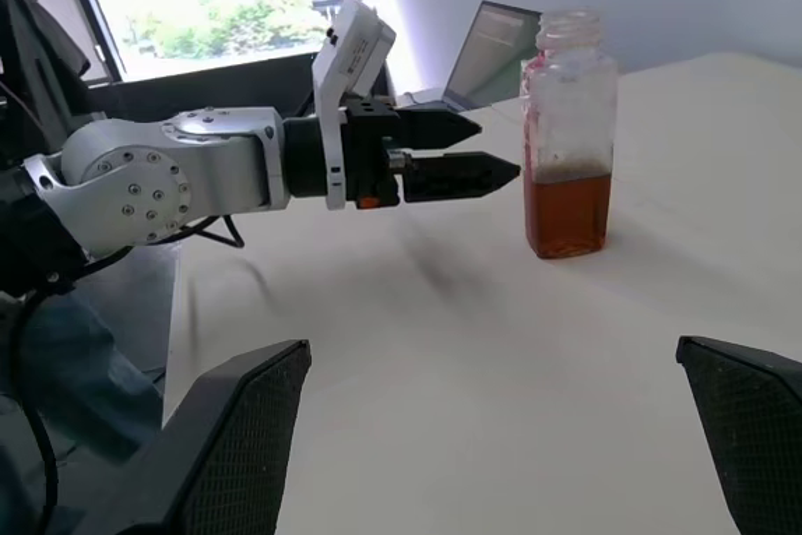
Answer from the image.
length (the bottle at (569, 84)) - 157 mm
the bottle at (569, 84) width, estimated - 59 mm
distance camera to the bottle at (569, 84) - 325 mm
